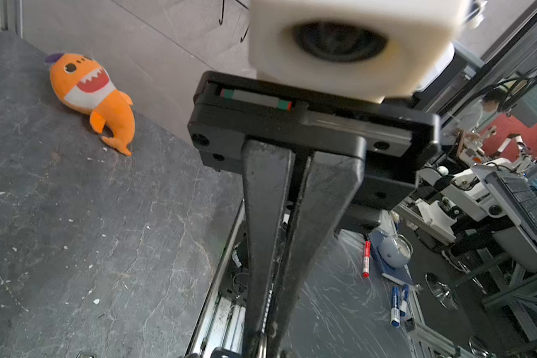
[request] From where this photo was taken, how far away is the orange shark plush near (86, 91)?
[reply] Roughly 58.4 cm.
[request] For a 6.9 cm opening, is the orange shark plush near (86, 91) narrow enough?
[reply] no
